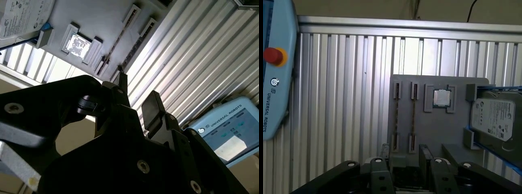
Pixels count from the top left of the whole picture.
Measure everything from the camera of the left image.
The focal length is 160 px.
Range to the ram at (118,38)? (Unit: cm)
approx. 30.2 centimetres
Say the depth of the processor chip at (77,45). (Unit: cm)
approx. 29.4 centimetres
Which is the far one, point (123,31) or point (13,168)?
point (123,31)
